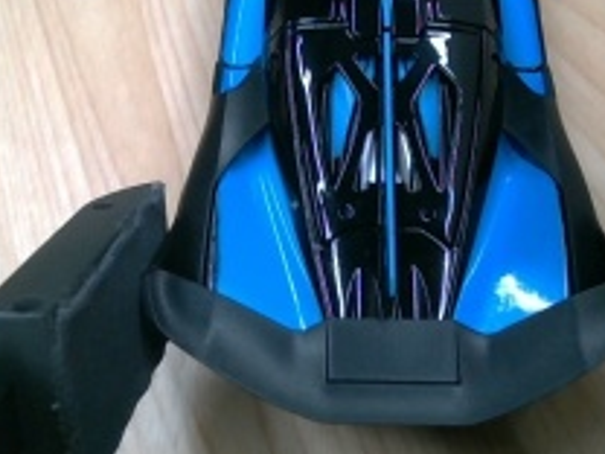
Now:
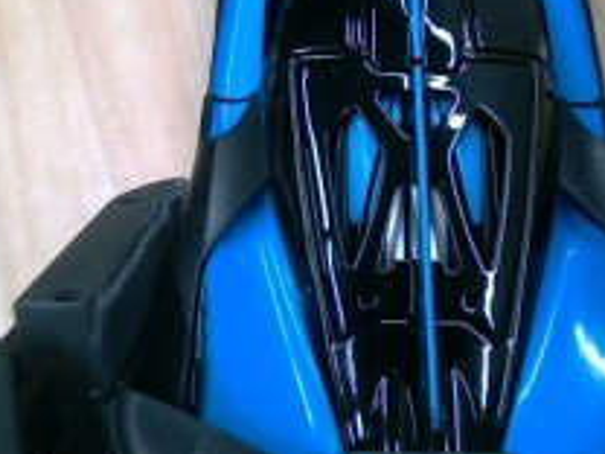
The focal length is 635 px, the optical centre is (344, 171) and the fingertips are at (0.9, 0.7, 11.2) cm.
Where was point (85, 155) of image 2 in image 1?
[49, 116]
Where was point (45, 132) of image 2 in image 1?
[5, 92]
